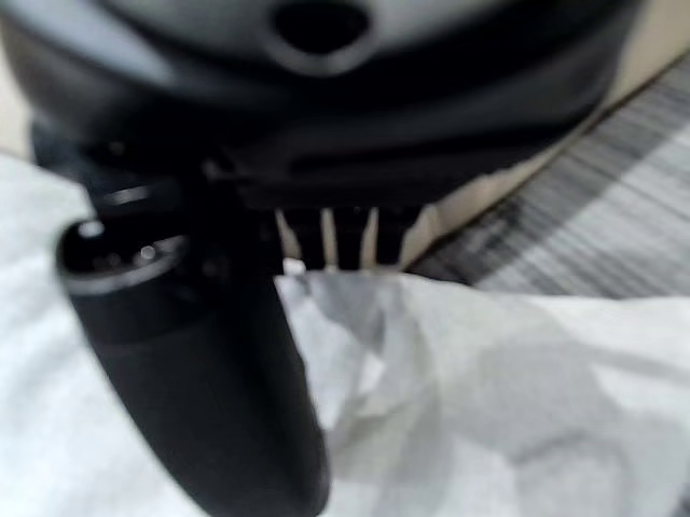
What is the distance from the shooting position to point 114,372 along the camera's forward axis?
0.065 metres

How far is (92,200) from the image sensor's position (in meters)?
0.062

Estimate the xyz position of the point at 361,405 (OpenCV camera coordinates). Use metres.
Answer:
(0.007, 0.060, 0.143)

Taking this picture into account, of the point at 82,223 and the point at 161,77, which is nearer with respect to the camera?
the point at 161,77

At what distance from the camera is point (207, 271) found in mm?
63

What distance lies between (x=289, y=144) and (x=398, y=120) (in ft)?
0.059

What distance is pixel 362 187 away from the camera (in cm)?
6.8

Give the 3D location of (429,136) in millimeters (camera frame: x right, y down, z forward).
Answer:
(14, -22, 53)

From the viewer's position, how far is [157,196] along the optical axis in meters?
0.062

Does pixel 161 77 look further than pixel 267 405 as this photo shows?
No

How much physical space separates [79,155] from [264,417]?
0.211ft

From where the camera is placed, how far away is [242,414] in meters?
0.073

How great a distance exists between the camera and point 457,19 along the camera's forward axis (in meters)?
0.041

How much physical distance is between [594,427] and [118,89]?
19.5cm

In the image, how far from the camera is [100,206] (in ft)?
0.205

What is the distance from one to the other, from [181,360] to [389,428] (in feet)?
0.352

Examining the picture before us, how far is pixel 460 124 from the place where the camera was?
52 millimetres

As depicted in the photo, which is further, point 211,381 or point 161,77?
point 211,381

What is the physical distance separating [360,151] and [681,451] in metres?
0.187

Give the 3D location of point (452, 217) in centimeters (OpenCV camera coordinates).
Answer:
(9.9, -4.8, 30.0)
